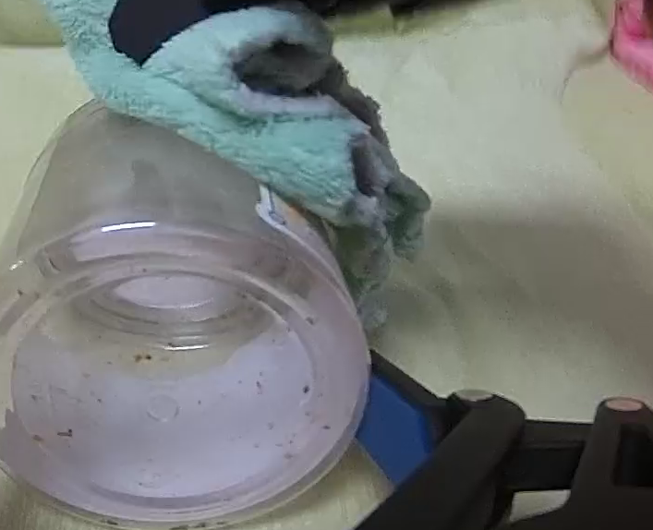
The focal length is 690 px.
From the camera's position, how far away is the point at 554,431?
103 mm

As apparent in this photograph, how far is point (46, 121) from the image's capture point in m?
0.38

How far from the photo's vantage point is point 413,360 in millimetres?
233

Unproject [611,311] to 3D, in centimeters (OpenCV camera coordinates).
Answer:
(12.0, 2.1, 26.8)

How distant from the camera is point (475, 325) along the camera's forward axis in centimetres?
25.3

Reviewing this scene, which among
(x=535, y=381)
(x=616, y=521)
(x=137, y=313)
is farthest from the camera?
(x=535, y=381)

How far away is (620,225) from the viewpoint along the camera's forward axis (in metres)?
0.33

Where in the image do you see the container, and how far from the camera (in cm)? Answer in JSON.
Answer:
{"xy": [164, 336], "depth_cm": 12.8}

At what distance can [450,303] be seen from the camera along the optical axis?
0.26 meters

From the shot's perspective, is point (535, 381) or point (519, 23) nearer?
point (535, 381)

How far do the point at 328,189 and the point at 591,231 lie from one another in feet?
0.70

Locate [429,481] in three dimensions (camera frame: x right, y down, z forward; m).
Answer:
(0.014, 0.028, 0.086)

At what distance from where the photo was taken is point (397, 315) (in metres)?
0.25

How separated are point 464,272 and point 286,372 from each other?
163 mm

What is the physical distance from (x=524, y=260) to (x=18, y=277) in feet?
0.76

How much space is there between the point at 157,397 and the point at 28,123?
0.30 meters

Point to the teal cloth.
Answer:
[237, 114]

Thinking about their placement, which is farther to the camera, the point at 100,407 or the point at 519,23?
the point at 519,23

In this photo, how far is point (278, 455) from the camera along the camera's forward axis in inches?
5.45
